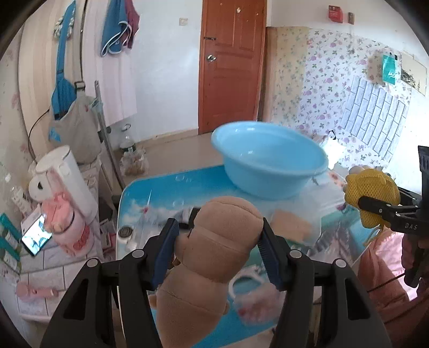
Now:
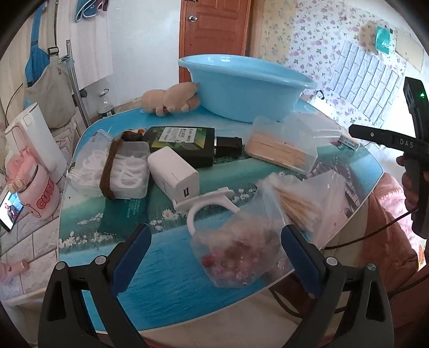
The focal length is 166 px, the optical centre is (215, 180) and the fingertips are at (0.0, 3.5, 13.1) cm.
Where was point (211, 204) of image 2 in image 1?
[244, 277]
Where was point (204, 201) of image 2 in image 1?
[239, 275]
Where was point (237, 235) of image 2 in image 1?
[259, 296]
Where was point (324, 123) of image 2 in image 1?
[332, 192]
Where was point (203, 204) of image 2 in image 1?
[238, 277]
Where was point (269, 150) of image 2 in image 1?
[285, 229]
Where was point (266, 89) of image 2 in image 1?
[283, 179]
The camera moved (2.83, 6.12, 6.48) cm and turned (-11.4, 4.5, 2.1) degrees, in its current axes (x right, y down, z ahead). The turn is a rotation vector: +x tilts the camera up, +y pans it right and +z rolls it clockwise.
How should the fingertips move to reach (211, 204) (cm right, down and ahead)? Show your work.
In image 1: (244, 277)
Lens distortion: too large to triangulate
Depth ≈ 14.6 cm
Right of the camera = (x - centre x) · depth / focal length = (211 - 215) · 14.6 / 166 = -0.4 cm
Down from the camera = (y - centre y) · depth / focal length = (204 - 180) · 14.6 / 166 = 2.1 cm
Offset = (right, down, depth) - fingertips = (-0.4, 2.1, 14.6) - (0.0, 3.5, 13.1) = (-0.4, -1.4, 1.5) cm
Would the fingertips close on that exact spot? no
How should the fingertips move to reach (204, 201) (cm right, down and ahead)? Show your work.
In image 1: (239, 275)
Lens distortion: too large to triangulate
Depth ≈ 13.7 cm
Right of the camera = (x - centre x) · depth / focal length = (204 - 215) · 13.7 / 166 = -0.9 cm
Down from the camera = (y - centre y) · depth / focal length = (201 - 180) · 13.7 / 166 = 1.7 cm
Offset = (right, down, depth) - fingertips = (-0.9, 1.7, 13.7) - (0.0, 3.5, 13.1) = (-0.9, -1.8, 0.6) cm
Would the fingertips close on that exact spot? maybe
